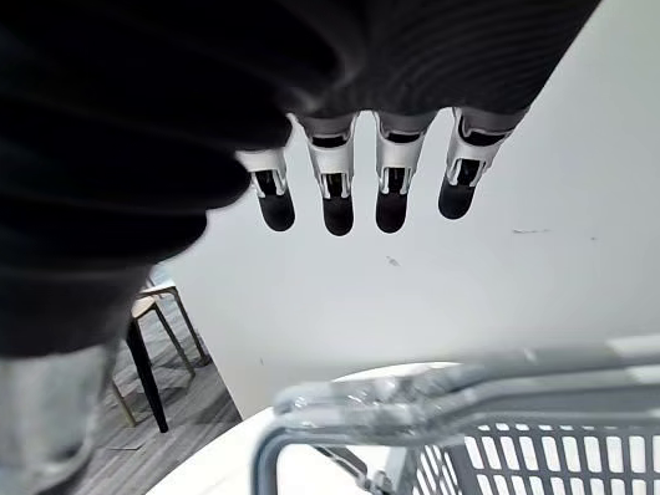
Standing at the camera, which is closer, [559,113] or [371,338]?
[559,113]

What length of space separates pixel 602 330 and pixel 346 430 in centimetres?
45.0

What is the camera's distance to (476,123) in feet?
0.375

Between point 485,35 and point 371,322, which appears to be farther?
point 371,322

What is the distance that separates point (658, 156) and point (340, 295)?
40.3cm

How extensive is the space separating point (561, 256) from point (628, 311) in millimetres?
101

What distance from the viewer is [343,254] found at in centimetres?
55.2

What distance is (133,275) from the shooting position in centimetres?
6.8

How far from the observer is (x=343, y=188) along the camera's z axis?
0.170m

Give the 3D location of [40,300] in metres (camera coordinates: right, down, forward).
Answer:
(-0.047, 0.009, 0.061)

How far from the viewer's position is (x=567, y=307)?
452 mm

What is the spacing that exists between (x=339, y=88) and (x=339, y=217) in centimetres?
12.0

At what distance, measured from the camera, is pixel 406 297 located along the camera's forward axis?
0.532m

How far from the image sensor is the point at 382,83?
0.074 meters

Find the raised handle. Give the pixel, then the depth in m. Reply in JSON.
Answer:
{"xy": [445, 397], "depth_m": 0.123}

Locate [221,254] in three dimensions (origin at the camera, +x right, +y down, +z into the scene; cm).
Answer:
(-18.0, 1.2, 62.6)

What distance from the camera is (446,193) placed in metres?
0.164

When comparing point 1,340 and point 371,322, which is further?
point 371,322
